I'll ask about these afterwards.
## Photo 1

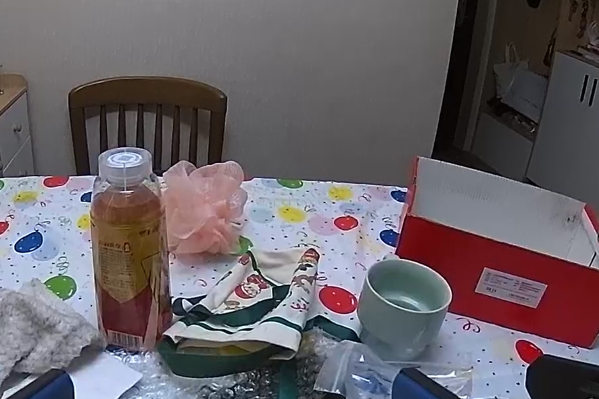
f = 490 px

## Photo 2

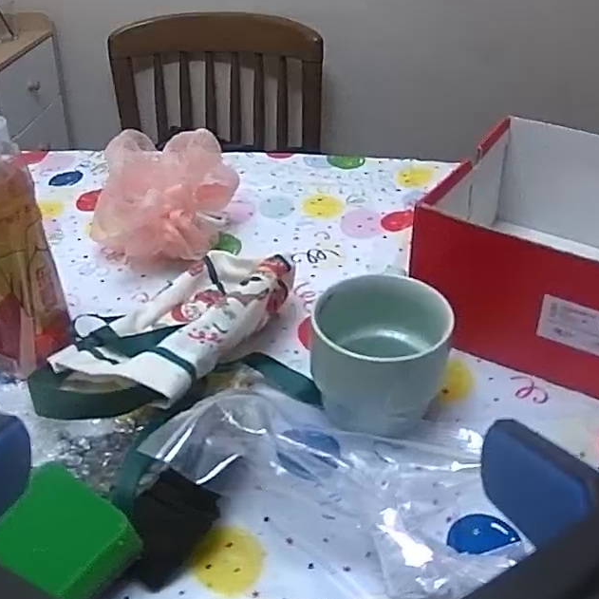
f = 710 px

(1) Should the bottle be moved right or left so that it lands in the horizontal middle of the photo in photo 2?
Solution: Right
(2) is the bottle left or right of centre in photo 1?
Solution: Left
